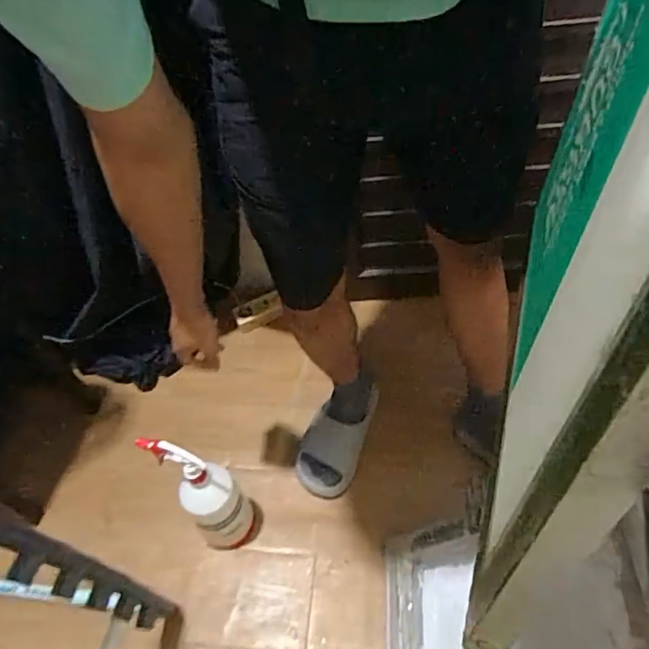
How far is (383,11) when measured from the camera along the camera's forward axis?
44.9 centimetres

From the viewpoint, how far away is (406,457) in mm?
1030

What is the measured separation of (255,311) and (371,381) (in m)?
0.351

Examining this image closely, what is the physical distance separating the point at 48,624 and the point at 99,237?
75.2 centimetres

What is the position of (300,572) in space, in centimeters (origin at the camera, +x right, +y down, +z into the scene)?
(-4.3, 44.2, 91.3)

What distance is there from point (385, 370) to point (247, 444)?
13.04 inches

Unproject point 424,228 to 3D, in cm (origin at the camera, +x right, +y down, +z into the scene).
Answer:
(14.8, -14.2, 76.1)

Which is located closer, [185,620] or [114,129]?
[114,129]

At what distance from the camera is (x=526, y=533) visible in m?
0.267

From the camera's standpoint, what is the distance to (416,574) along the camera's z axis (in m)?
0.850

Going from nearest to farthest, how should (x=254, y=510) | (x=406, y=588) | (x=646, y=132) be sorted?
(x=646, y=132) → (x=406, y=588) → (x=254, y=510)

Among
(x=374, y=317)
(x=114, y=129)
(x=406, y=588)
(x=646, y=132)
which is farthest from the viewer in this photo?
(x=374, y=317)

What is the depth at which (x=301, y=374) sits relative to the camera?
115.3 cm

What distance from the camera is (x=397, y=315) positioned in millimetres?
1136

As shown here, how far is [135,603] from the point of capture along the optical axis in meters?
0.756

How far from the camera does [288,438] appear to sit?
1056mm

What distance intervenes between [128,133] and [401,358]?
81.3 centimetres

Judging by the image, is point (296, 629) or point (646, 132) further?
point (296, 629)

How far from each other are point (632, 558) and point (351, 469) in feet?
1.727

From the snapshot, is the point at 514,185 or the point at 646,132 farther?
the point at 514,185

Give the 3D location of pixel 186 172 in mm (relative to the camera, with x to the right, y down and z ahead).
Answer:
(-120, -132, 446)

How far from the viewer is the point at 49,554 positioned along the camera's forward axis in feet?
1.923
